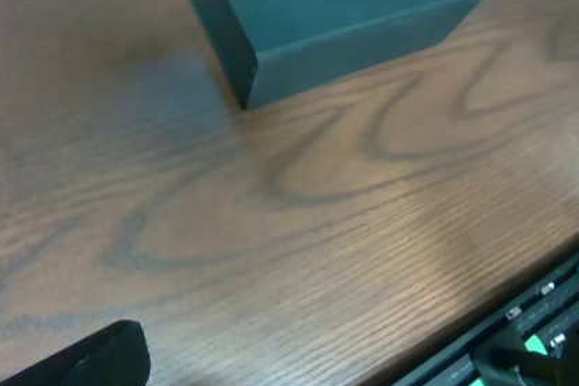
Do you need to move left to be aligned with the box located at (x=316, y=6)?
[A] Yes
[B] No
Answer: A
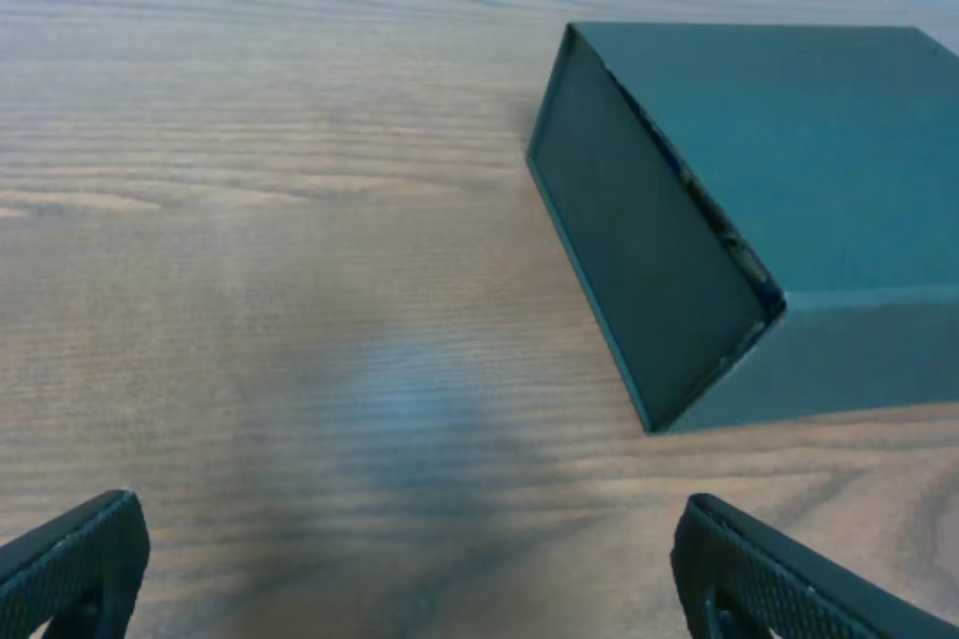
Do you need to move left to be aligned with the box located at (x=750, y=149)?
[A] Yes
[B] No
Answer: B
